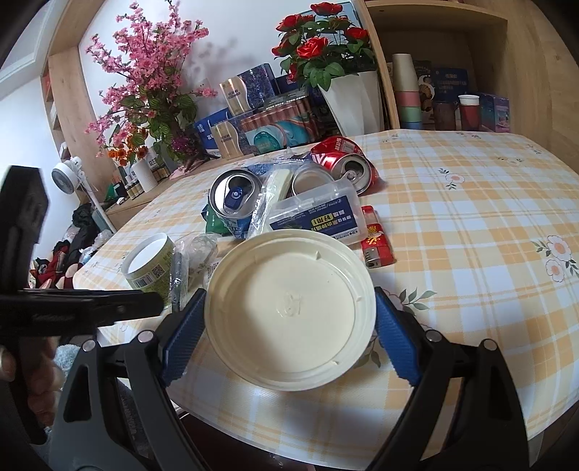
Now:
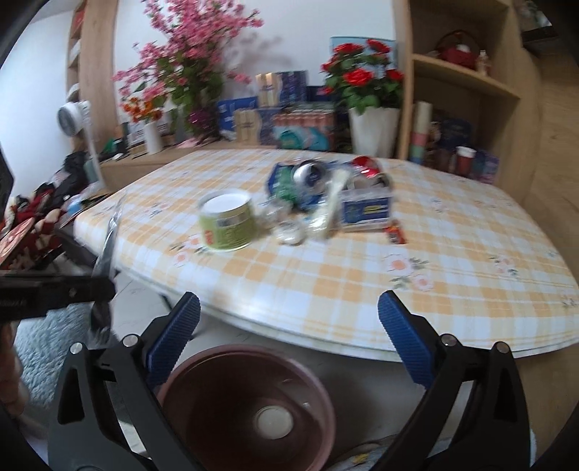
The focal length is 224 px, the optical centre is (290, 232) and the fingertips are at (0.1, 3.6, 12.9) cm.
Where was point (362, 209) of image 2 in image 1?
[308, 225]
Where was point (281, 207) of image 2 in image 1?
[195, 249]
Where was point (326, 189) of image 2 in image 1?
[258, 206]
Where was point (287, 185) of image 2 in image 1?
[214, 212]
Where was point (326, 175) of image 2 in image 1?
[259, 185]
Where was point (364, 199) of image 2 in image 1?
[305, 210]
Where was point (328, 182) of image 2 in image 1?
[261, 195]
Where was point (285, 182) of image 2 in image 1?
[212, 209]
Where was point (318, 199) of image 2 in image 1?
[249, 223]
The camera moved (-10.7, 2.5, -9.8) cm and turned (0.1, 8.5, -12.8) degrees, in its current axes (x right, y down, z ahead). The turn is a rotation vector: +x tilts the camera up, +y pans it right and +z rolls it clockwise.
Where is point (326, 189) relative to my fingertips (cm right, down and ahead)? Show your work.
Match in image 1: (258, 206)
Lens distortion: small
Corrected for the turn = (258, 206) rotated by (-0.1, -8.5, 12.8) degrees = (230, 195)
Disparity in x = 230 - 326 = -96 px
Pixels from centre = 230 - 290 = -60 px
Depth = (focal length · move right - pixels from centre · move ahead) / disparity = (224 · (-10.7) - (-60) · (-9.8)) / (-96) = (-2396.8 - 588) / (-96) = -2984.8 / (-96) = 31.1 cm
Right of the camera ≈ 5.2 cm
Down from the camera ≈ -6.1 cm
From the fingertips = (right, down, depth) - fingertips = (5.2, -6.1, 31.1) - (0.1, 3.6, 12.9) = (5.1, -9.7, 18.2) cm
Would the fingertips close on that exact spot? no
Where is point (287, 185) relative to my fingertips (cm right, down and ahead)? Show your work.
Match in image 1: (214, 212)
Lens distortion: small
Corrected for the turn = (214, 212) rotated by (-0.1, -8.5, 12.8) degrees = (182, 190)
Disparity in x = 182 - 287 = -105 px
Pixels from centre = 182 - 290 = -108 px
Depth = (focal length · move right - pixels from centre · move ahead) / disparity = (224 · (-10.7) - (-108) · (-9.8)) / (-105) = (-2396.8 - 1058.4) / (-105) = -3455.2 / (-105) = 32.9 cm
Right of the camera = (x - centre x) · depth / focal length = (287 - 290) · 32.9 / 224 = -0.4 cm
Down from the camera = (y - centre y) · depth / focal length = (185 - 232) · 32.9 / 224 = -6.9 cm
From the fingertips = (right, down, depth) - fingertips = (-0.4, -6.9, 32.9) - (0.1, 3.6, 12.9) = (-0.5, -10.5, 20.0) cm
Would the fingertips close on that exact spot? no
